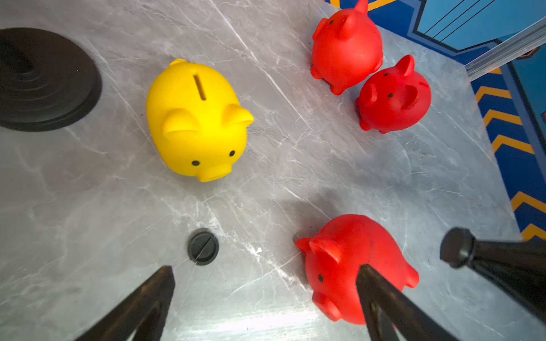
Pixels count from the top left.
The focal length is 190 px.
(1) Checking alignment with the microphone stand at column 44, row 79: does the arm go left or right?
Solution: Left
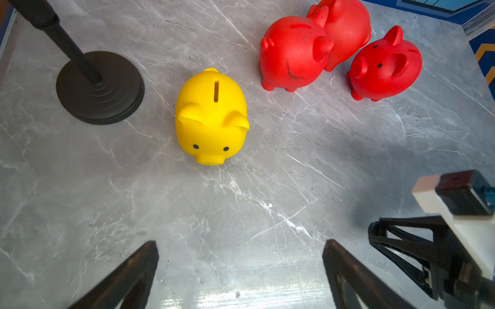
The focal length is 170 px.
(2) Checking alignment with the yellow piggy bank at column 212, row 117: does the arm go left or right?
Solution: Left
